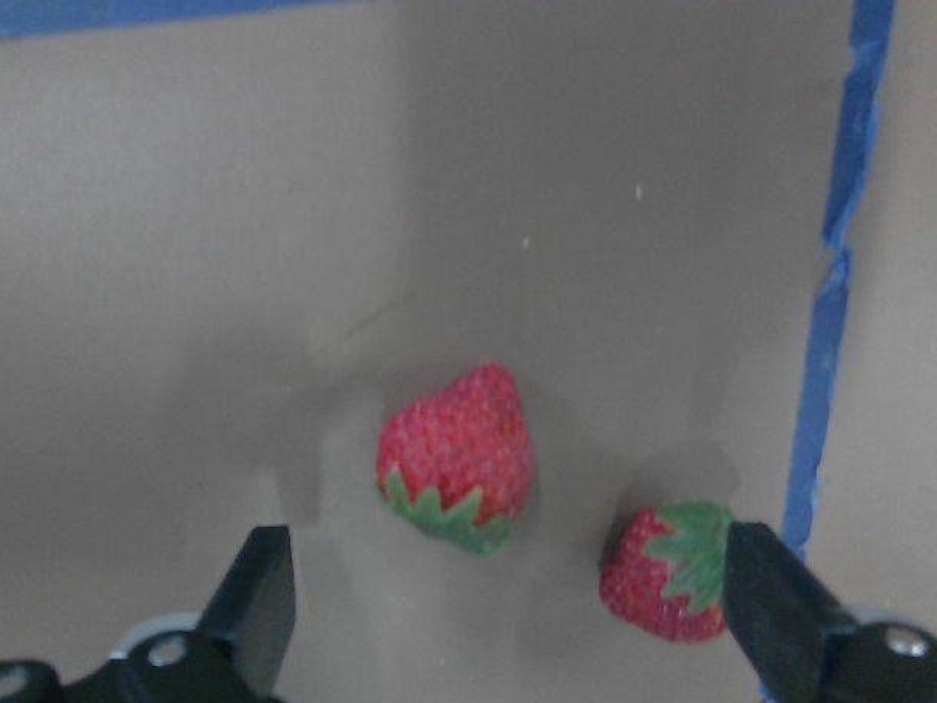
**Question:** Relative to the gripper, is the neighbour strawberry at pixel (x=669, y=570) on the left? Write 1 for yes and 0 for no.
**Answer:** 0

**Question:** How far up or down in the gripper frame must the TCP shift to be aligned with the neighbour strawberry at pixel (x=669, y=570)?
**Answer:** Jog 0.7 cm down.

**Question:** please estimate depth for the neighbour strawberry at pixel (x=669, y=570)
**Answer:** Somewhere near 16.2 cm.

